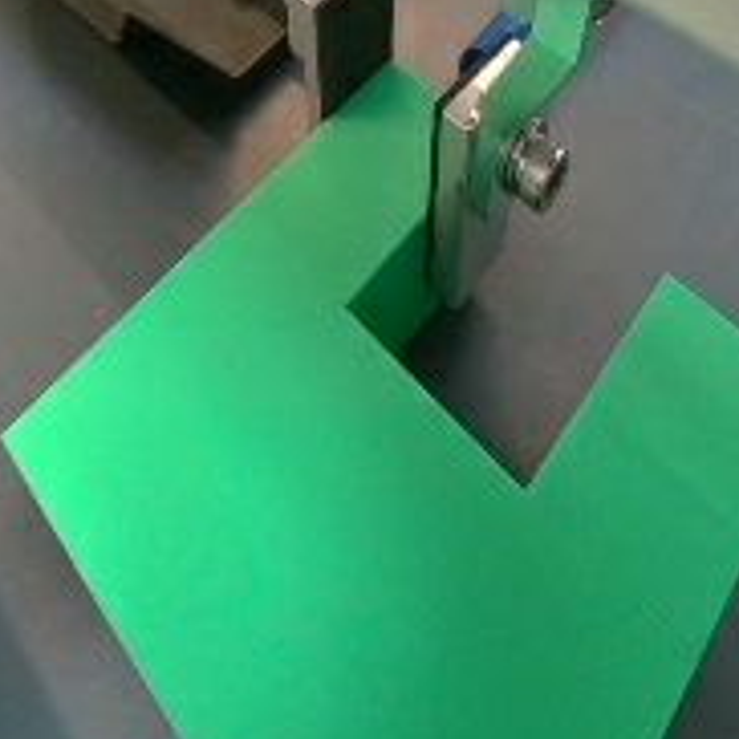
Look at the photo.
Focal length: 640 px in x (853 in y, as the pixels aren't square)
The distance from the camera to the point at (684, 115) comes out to 17.6 centimeters.
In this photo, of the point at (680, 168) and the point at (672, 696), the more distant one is the point at (680, 168).
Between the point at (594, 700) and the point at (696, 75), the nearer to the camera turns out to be the point at (594, 700).
